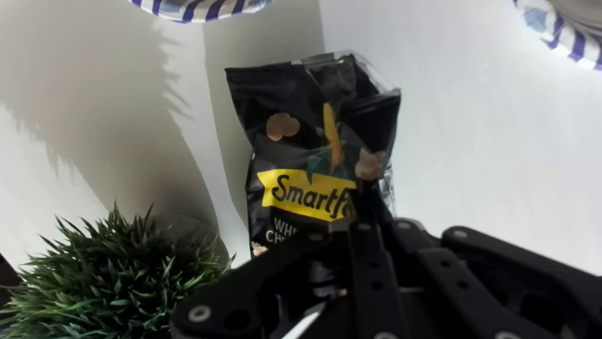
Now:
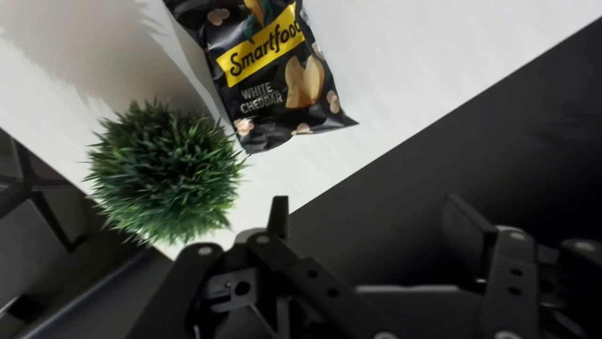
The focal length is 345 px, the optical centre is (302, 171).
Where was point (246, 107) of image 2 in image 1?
[273, 236]
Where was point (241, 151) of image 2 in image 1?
hidden
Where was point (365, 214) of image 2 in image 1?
out of view
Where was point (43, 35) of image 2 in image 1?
[25, 74]
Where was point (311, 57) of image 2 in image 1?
hidden
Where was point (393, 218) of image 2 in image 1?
out of view
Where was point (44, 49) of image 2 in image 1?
[21, 90]
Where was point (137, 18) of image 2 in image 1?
[159, 88]
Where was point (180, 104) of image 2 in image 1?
[182, 202]
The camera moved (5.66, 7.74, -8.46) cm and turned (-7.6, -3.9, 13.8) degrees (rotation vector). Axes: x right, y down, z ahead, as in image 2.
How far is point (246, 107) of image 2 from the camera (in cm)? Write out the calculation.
Same point in image 1: (273, 236)
Lens distortion: small
With the camera's turn undone = (273, 236) rotated by (7.6, 3.9, -13.8) degrees = (307, 192)
Disparity in y = 192 − 107 = 85 px
Pixels from centre = 192 − 171 = 21 px
Depth = (focal length × move down − pixels from centre × move ahead) ÷ disparity = (345 × 7.74 − 21 × (-8.46)) ÷ 85 = (2670.3 − (-177.66)) ÷ 85 = 2847.96 ÷ 85 = 33.5 cm
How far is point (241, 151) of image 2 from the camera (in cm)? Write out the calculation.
Same point in image 1: hidden, so can't triangulate
Depth ≈ 38.3 cm
